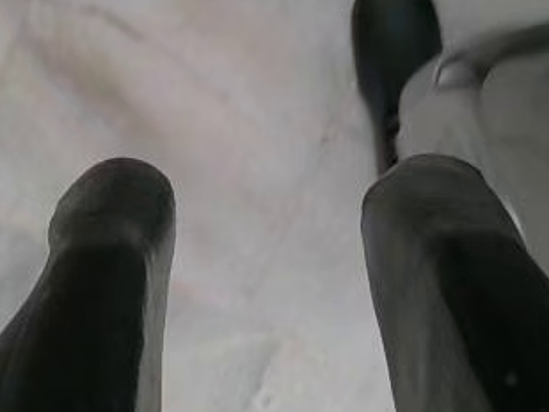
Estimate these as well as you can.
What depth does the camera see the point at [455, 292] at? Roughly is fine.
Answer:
3 inches
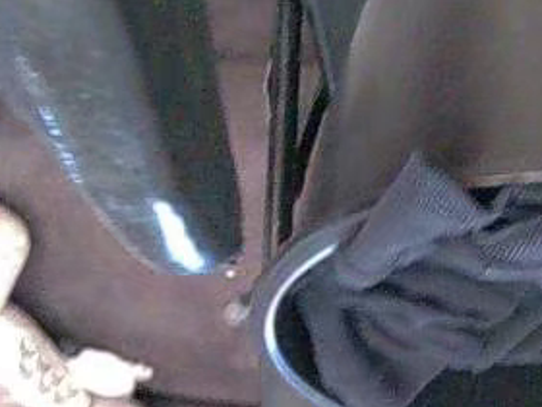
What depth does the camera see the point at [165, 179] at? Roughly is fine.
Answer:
3 inches
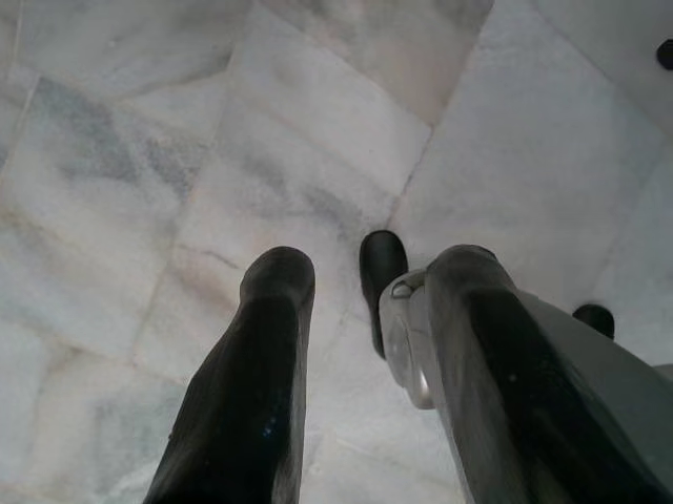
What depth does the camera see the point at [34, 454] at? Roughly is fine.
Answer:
25 inches
